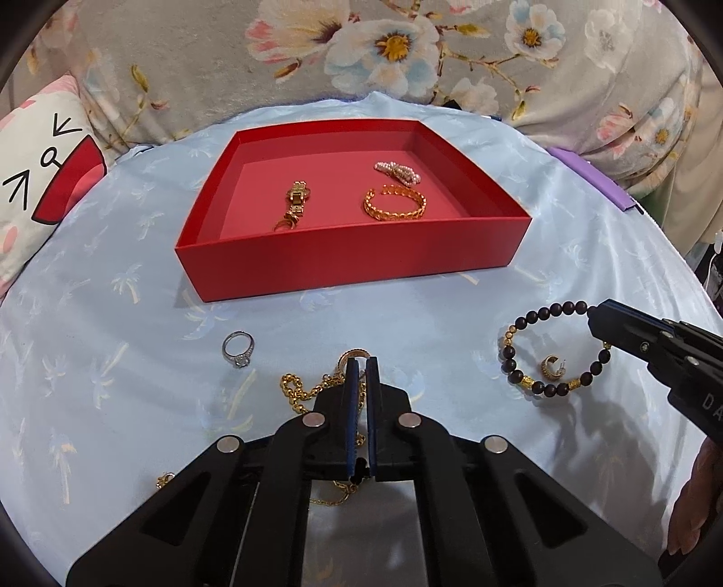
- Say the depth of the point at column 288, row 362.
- 6 inches
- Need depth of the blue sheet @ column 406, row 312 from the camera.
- 7 inches
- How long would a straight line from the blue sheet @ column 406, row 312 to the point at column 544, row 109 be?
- 26 inches
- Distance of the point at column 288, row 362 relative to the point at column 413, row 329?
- 3 inches
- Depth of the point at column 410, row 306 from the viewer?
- 7 inches
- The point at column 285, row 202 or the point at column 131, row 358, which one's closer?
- the point at column 131, row 358
